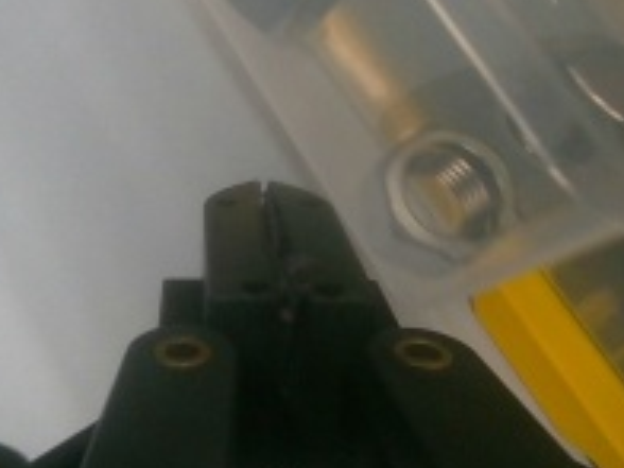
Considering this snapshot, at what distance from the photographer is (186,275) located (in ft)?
0.748

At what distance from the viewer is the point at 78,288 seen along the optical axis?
21.8 centimetres

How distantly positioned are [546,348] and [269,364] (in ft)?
0.529

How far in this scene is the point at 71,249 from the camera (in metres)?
0.220

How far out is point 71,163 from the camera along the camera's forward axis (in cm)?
22.9

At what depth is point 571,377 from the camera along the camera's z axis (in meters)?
0.225

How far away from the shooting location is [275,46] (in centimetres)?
26.2

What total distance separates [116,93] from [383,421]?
0.197m

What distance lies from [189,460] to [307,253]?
0.134ft

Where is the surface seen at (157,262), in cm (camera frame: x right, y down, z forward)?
(-5.2, 1.0, 22.7)

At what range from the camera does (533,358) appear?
232mm

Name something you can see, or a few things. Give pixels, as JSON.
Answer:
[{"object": "drawer", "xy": [542, 33]}]

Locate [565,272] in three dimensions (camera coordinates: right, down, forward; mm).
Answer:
(77, 11, 232)

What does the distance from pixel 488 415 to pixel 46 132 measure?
20.0 cm

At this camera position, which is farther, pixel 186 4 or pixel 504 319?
pixel 186 4

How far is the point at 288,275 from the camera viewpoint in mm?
91
